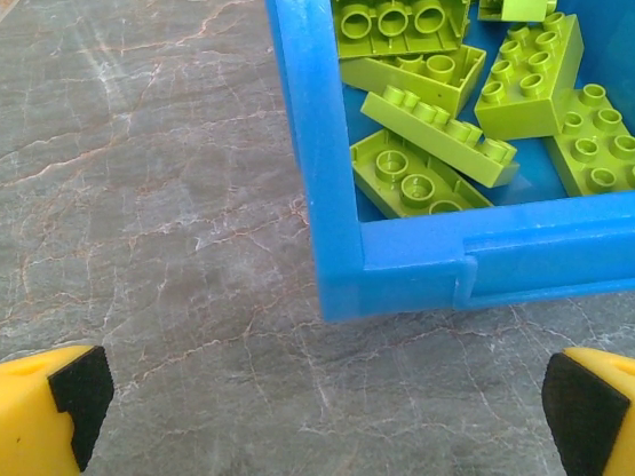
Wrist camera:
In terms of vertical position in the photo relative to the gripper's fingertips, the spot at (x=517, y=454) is further down.
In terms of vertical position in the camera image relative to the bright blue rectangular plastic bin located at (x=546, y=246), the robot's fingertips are further down.
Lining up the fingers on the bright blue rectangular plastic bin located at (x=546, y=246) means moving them 6 cm to the right and 1 cm up.
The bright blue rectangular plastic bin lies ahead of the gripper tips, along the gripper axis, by 3 cm.
